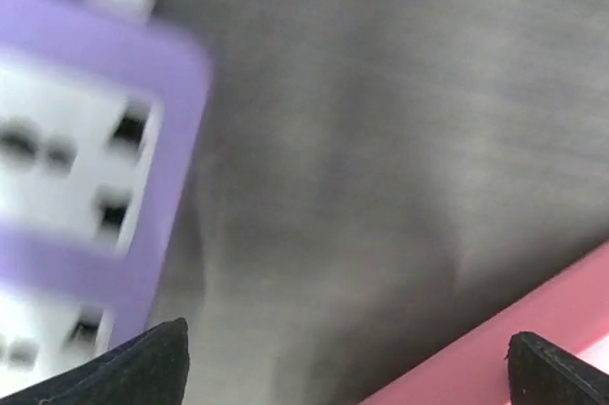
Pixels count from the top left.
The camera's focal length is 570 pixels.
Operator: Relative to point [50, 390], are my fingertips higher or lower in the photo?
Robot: higher
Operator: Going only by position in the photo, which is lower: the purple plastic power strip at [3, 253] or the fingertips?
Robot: the fingertips
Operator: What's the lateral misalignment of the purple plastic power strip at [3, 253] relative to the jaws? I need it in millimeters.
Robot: 74 mm left
